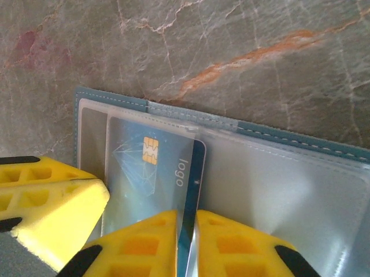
measured fingertip distance to the pale blue credit card located at <153, 173>: 2.6 centimeters
